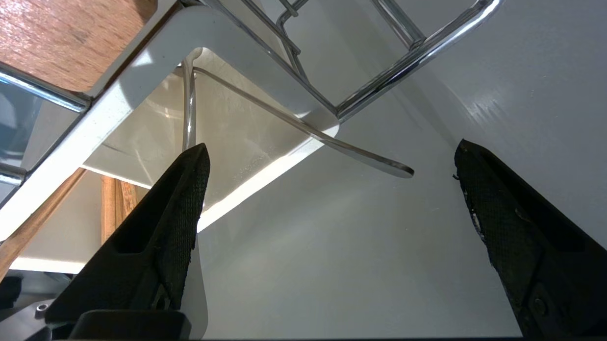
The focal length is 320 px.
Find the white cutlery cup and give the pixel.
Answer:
(154, 105)

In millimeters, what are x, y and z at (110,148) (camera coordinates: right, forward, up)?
(-88, 145, 10)

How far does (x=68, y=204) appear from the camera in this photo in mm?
183

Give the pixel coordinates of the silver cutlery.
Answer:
(306, 132)

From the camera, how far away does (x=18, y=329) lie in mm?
334

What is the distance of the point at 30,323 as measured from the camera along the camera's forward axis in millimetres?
338

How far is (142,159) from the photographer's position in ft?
0.514

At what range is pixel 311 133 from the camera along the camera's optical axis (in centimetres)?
13.3

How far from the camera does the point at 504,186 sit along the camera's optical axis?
0.292 ft

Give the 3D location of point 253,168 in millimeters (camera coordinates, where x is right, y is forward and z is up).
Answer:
(-23, 147, 1)

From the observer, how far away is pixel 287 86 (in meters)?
0.117

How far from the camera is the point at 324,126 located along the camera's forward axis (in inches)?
5.24
